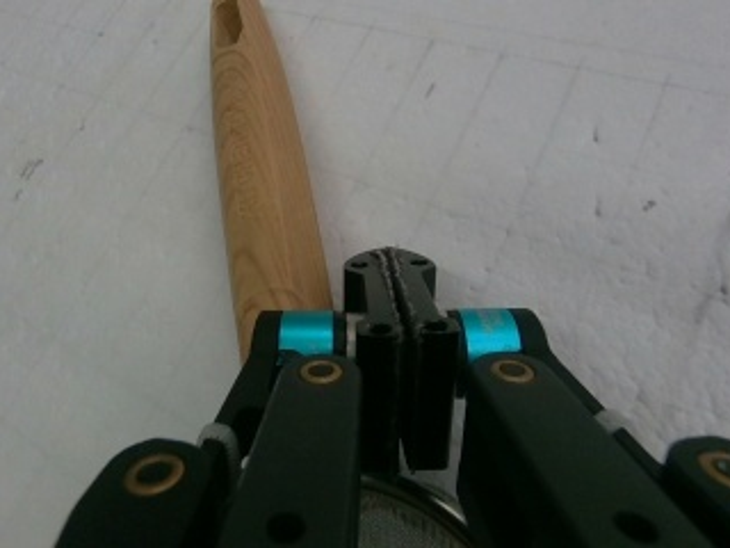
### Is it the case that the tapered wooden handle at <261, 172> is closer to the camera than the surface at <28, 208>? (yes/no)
yes

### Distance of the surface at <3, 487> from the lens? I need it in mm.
116 millimetres, roughly.

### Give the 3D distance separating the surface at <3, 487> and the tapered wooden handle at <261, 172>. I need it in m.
Looks like 0.101 metres.

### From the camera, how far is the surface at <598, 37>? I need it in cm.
About 13.0 centimetres from the camera.

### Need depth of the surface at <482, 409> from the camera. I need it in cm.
6.9 centimetres, roughly.

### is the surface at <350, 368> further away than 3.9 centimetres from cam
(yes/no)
yes

